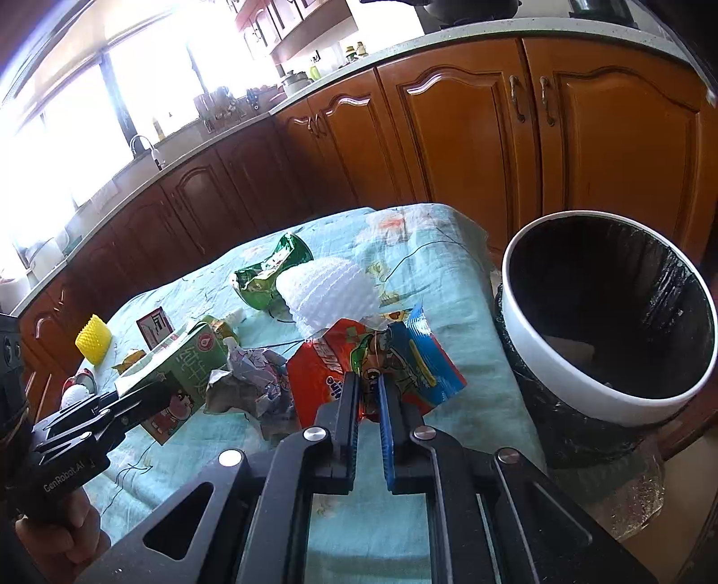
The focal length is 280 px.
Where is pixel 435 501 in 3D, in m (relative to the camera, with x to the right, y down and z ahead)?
(0.017, 0.046, 0.053)

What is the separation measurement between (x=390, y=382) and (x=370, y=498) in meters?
0.074

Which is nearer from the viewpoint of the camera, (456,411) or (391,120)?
(456,411)

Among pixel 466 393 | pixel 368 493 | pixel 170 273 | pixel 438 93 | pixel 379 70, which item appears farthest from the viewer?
pixel 170 273

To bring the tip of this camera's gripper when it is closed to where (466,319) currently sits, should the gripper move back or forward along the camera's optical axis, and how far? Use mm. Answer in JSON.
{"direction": "forward", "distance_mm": 57}

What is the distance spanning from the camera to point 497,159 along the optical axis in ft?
1.847

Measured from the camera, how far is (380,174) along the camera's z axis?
3.105 feet

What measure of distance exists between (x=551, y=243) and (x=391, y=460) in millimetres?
250

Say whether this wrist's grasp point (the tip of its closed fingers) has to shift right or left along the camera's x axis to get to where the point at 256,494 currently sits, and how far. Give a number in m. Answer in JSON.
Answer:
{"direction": "left", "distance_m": 0.031}

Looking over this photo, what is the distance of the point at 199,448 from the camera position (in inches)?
7.02

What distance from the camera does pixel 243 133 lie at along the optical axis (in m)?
1.166

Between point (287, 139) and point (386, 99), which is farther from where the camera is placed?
point (287, 139)

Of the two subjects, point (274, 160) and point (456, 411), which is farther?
point (274, 160)

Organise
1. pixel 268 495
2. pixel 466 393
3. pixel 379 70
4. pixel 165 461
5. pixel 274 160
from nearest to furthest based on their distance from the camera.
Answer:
1. pixel 268 495
2. pixel 466 393
3. pixel 165 461
4. pixel 379 70
5. pixel 274 160

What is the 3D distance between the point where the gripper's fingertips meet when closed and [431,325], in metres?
0.082

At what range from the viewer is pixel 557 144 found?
0.411 metres

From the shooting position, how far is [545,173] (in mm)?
484

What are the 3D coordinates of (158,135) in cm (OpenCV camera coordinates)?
(-136.9, -114.0, 117.4)

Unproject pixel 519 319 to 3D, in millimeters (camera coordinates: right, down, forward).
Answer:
(92, 7, 147)

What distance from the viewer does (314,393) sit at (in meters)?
0.136

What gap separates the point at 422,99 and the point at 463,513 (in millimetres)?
829

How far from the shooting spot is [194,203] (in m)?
1.171

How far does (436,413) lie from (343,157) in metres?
1.128

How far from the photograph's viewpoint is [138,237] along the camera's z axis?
3.411ft

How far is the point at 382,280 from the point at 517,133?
54.4cm

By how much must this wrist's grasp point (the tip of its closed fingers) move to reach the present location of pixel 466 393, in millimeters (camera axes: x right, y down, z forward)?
(58, 13, 19)

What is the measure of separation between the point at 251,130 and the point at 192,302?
129.7 centimetres
